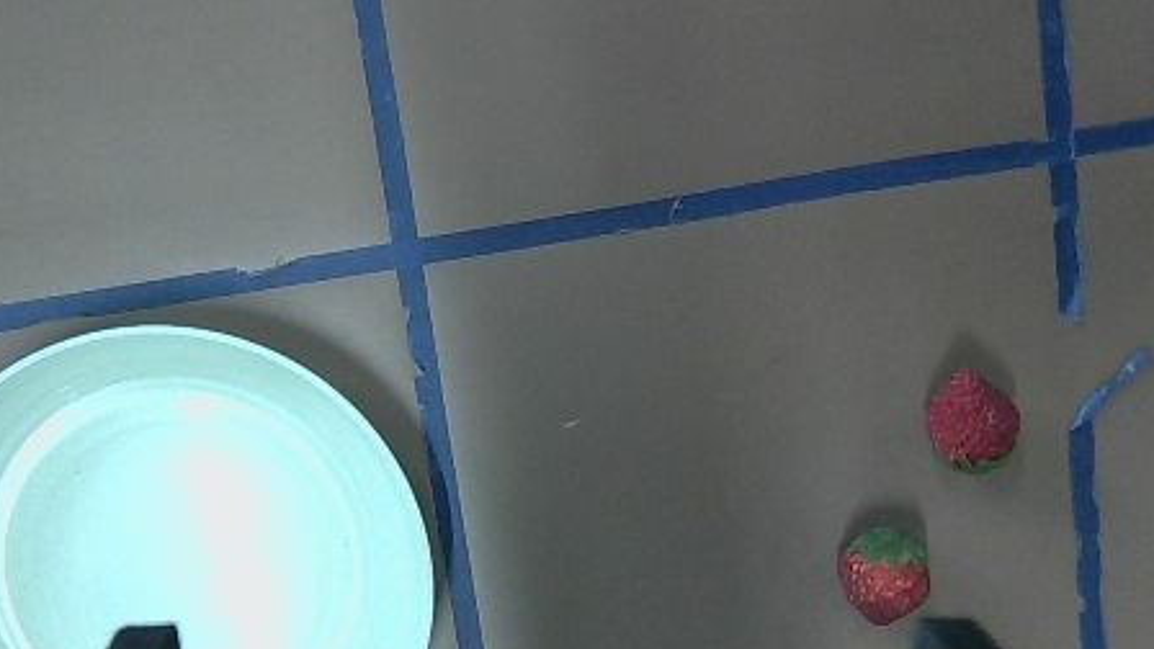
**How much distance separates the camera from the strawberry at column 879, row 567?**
Maybe 0.436 metres.

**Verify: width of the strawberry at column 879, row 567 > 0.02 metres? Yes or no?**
yes

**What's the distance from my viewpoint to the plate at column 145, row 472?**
Its depth is about 0.455 metres.

